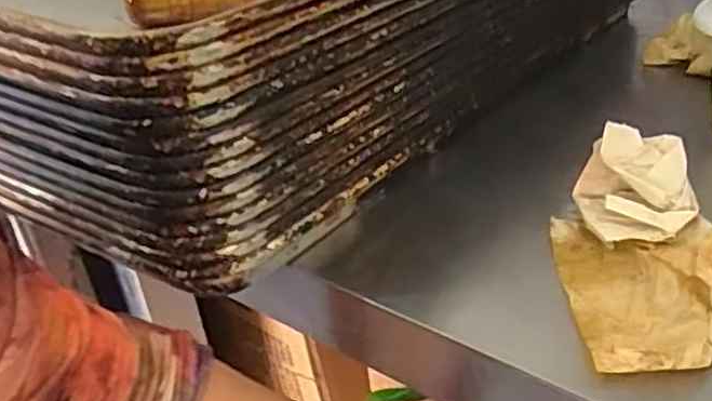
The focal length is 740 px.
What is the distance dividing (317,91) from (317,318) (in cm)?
12.9

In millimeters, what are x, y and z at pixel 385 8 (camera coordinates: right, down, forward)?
(17, -104, 404)

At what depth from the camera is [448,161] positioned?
510 millimetres

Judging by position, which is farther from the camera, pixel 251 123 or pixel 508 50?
pixel 508 50

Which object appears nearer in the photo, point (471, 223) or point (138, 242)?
point (138, 242)

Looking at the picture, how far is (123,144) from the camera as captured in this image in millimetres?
349

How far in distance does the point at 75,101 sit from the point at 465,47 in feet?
0.797

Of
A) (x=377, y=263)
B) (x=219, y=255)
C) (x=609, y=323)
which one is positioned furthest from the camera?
(x=377, y=263)

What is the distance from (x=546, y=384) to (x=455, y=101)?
0.753 feet

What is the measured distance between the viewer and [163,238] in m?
0.371

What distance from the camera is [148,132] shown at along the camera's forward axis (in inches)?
13.36

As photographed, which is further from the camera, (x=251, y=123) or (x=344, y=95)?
(x=344, y=95)

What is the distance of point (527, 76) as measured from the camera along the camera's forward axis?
56.9 centimetres

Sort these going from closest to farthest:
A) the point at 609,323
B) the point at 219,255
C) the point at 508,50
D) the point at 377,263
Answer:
the point at 609,323 → the point at 219,255 → the point at 377,263 → the point at 508,50

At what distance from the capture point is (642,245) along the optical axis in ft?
1.242

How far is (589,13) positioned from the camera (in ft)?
2.097

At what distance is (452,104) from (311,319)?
0.557 feet

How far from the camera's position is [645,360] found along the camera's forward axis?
0.307 m

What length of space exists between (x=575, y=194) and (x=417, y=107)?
11.1 centimetres

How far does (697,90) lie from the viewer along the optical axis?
0.595 metres

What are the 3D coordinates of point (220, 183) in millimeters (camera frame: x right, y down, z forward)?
(-59, -8, 357)

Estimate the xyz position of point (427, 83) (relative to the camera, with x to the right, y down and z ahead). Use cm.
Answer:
(4.5, -7.3, 45.8)

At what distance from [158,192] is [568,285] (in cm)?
20.3
